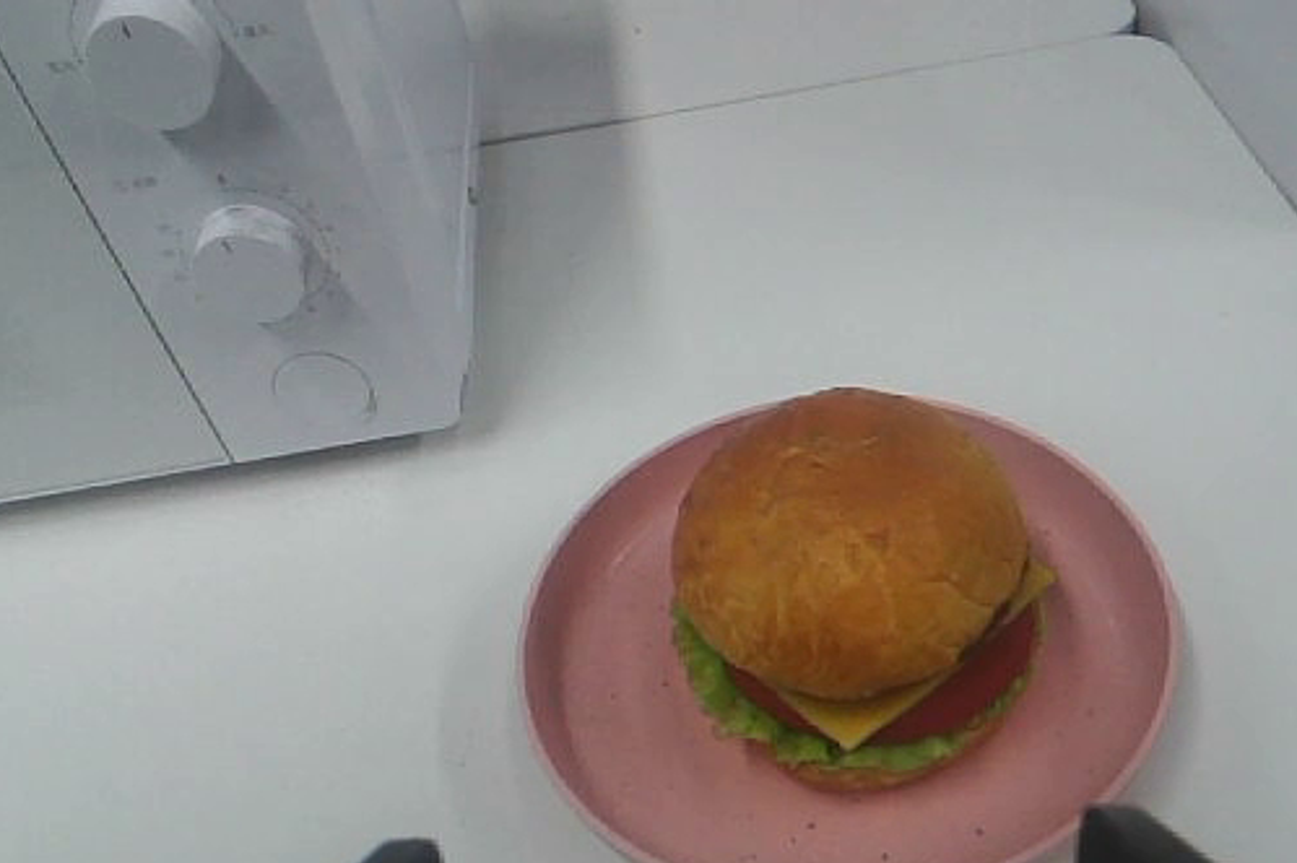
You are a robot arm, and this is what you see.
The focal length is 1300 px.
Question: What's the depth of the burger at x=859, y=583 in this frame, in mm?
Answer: Looks like 331mm.

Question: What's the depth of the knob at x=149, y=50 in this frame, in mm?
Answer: Looks like 377mm.

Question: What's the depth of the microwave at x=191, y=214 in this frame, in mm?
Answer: Looks like 432mm.

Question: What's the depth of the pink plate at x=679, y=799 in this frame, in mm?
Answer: Looks like 401mm.

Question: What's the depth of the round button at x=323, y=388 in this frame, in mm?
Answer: Looks like 490mm.

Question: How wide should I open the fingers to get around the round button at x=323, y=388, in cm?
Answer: Close to 3.5cm.

